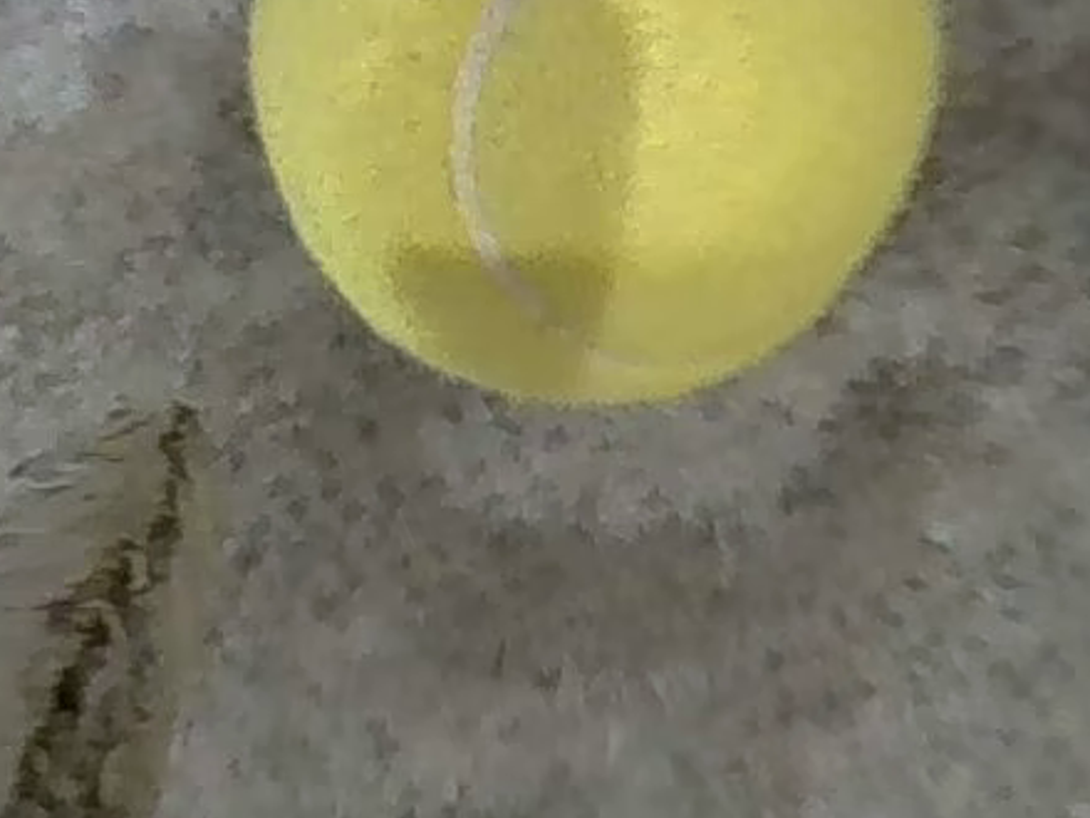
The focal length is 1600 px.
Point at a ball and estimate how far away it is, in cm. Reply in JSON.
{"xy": [595, 45], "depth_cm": 13.2}
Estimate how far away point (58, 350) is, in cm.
21.2
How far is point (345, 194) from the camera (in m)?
0.149
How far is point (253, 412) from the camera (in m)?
0.214
